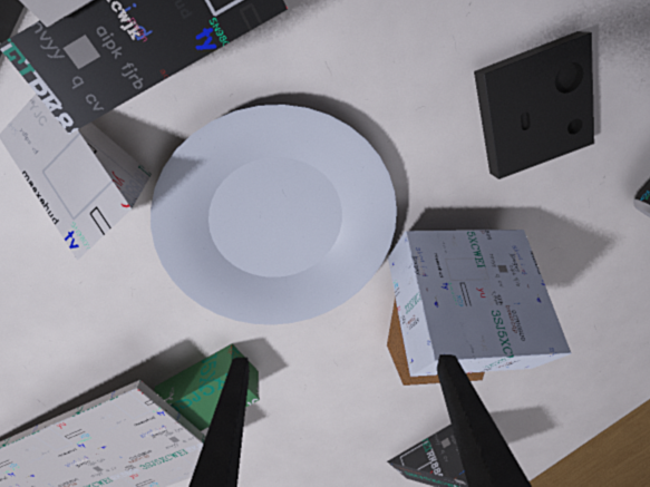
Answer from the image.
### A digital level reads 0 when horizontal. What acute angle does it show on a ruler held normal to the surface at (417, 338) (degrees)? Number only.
0

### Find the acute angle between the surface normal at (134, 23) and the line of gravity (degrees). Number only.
0

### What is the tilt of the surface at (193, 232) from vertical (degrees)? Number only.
68

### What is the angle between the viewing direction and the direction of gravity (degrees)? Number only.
31

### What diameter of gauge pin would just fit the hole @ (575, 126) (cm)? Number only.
1.2

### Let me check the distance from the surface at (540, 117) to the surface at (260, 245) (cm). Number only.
22.6

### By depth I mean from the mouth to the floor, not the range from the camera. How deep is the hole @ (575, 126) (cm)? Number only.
0.7

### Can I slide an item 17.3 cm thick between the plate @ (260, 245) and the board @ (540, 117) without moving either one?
No.

